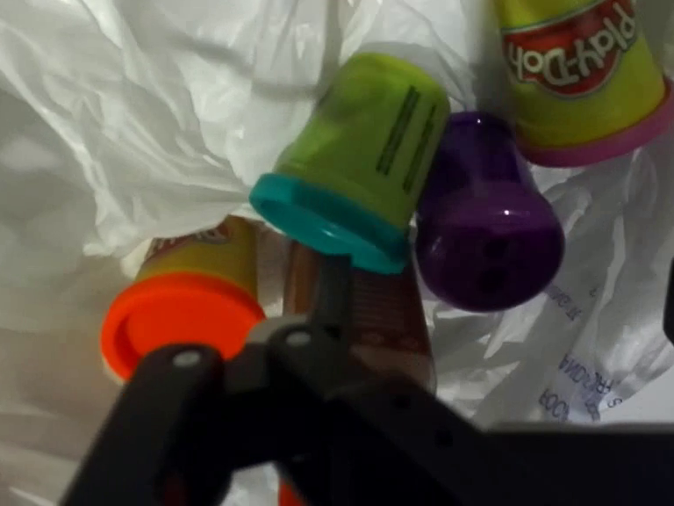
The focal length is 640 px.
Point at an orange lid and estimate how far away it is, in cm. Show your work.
Location: (183, 314)
Endpoints: (101, 336), (258, 303)
Span in the image = sqrt((258 - 101)^2 + (336 - 303)^2) = 160 px
Physical span ≈ 4.8 cm
Depth = focal length * physical span / span in the image = 640 * 4.8 / 160 = 19.2 cm
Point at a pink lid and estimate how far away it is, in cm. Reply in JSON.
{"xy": [606, 146], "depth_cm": 18.7}
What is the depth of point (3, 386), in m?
0.191
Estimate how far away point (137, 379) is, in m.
0.104
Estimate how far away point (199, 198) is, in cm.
21.2
